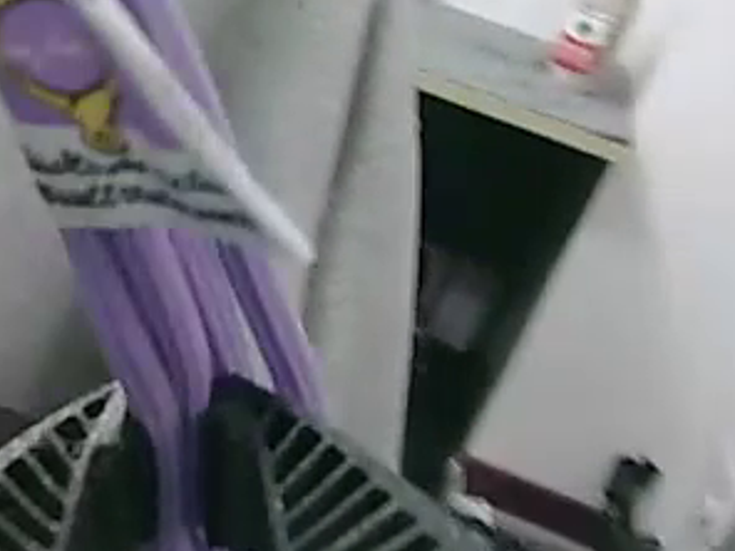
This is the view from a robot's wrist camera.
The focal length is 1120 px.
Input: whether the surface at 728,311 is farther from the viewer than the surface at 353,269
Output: yes
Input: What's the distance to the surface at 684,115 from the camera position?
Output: ~219 cm
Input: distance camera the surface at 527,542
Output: ~182 cm
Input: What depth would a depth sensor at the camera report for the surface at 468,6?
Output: ~212 cm
